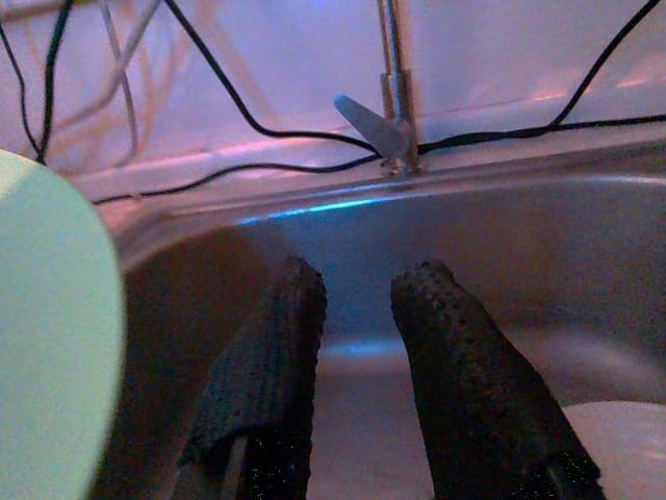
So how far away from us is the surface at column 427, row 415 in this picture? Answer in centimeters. 8cm or so.
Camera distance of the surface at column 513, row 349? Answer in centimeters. Close to 7cm.
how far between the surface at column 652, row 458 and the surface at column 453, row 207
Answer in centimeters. Estimated: 22cm.
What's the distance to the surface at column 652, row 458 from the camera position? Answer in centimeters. The camera is 26cm from the surface at column 652, row 458.
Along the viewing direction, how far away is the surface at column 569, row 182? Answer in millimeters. It's roughly 333mm from the lens.
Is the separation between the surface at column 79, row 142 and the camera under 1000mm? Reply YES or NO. YES
